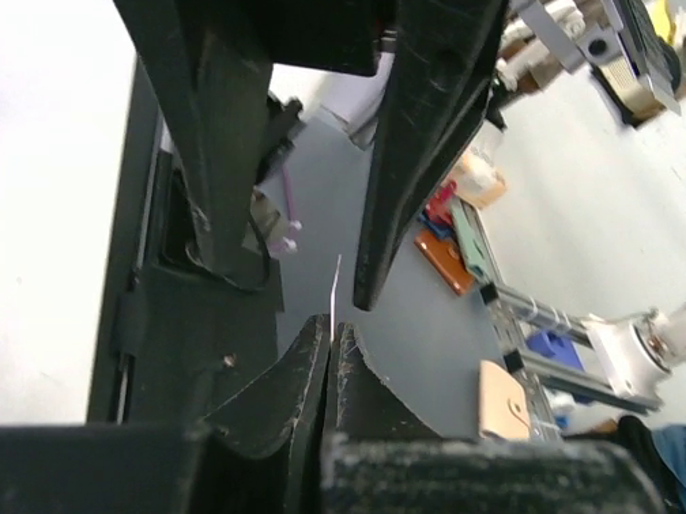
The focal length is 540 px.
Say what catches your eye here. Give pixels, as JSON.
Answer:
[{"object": "card", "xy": [334, 294]}]

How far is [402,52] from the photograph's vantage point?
0.12m

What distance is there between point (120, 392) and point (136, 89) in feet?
1.13

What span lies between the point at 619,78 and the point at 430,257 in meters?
2.29

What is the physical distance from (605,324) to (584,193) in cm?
173.7

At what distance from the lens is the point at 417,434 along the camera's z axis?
0.230ft

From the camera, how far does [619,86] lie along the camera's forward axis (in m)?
2.51

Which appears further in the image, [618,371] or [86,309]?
[618,371]

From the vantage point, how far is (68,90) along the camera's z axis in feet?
1.67

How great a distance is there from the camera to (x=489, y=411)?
2.017 ft

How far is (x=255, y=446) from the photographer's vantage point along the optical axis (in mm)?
66

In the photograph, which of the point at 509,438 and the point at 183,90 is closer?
the point at 183,90

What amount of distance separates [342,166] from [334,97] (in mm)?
133

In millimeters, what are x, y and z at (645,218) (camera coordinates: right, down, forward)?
(1287, -165, 2243)

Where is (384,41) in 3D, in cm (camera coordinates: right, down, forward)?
(1.3, -6.8, 16.9)

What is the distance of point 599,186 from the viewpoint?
2.45m

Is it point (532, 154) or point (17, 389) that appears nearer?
point (17, 389)

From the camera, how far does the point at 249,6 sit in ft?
0.52
